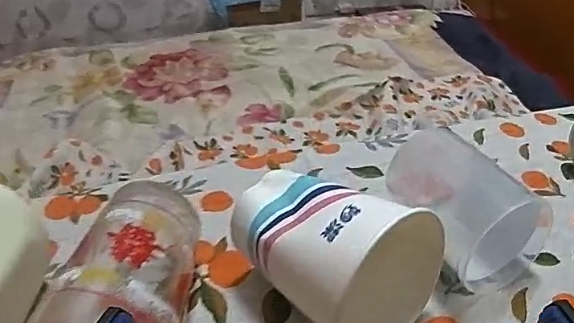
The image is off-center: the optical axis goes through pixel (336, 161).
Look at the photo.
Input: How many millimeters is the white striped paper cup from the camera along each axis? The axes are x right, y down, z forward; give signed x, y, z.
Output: (1, 34, 187)
